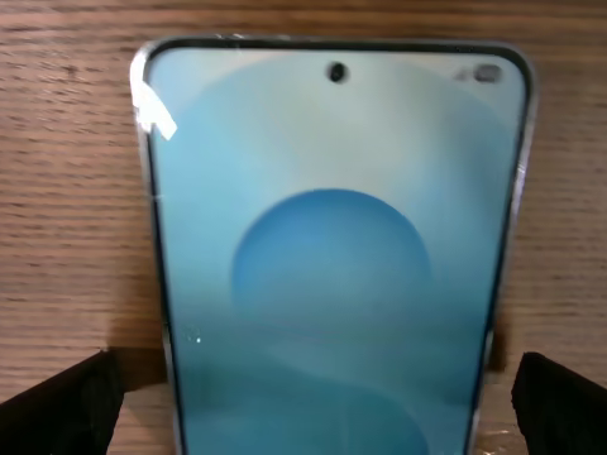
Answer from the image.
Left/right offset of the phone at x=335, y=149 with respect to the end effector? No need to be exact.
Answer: Right: 3 mm.
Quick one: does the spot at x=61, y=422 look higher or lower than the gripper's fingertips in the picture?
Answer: Lower.
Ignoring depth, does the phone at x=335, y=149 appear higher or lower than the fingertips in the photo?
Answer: Higher.
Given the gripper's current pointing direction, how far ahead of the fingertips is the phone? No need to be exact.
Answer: 8 mm.
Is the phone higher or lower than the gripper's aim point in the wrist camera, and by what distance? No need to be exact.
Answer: Up: 51 mm.
